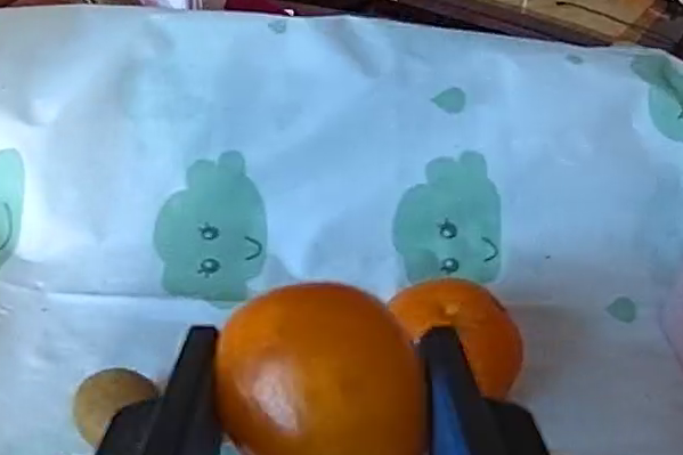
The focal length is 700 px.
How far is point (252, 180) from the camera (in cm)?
27.4
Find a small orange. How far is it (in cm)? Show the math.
Position in the image: (457, 305)
Edge pixels: (410, 286), (522, 368)
Apparent span = √((522 − 410)² + (368 − 286)²) = 139 px
True span ≈ 4.2 cm
Depth = focal length × true span ÷ apparent span = 700 × 4.2 ÷ 139 = 21.2 cm
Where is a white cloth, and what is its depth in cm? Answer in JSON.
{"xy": [27, 186], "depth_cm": 25.7}
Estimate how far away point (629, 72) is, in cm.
29.1
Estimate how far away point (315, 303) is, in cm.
10.5
